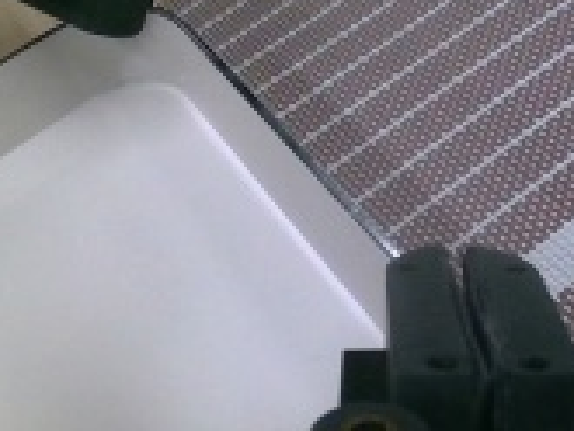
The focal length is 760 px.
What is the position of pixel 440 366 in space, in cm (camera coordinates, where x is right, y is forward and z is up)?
(1.6, 7.5, -1.6)

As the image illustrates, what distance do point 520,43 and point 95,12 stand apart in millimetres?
103

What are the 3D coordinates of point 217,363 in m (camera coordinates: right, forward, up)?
(-0.013, 0.150, -0.029)

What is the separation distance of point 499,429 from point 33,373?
4.85 inches

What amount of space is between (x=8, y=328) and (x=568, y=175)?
0.426 feet

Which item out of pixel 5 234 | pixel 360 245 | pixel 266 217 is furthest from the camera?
pixel 5 234

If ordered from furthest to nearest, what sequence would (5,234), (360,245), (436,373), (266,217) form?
1. (5,234)
2. (266,217)
3. (360,245)
4. (436,373)

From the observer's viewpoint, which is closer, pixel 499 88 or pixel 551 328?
pixel 551 328

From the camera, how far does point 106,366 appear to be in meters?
0.164

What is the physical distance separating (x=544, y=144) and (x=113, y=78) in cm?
11.2

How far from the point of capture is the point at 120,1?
0.189m

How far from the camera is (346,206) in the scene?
15.6 centimetres

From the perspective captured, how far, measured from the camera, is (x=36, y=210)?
7.79 inches

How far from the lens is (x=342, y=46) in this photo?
208 millimetres

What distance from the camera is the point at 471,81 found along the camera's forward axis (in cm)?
18.3

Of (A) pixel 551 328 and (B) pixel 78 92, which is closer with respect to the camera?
(A) pixel 551 328

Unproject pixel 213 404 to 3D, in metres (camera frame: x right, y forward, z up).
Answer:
(-0.013, 0.143, -0.036)

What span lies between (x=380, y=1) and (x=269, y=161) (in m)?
0.068

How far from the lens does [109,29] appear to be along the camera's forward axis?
0.633 feet

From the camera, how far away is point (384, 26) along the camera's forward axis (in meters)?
0.207

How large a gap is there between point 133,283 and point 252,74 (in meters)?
0.072

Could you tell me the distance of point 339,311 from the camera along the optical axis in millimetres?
146
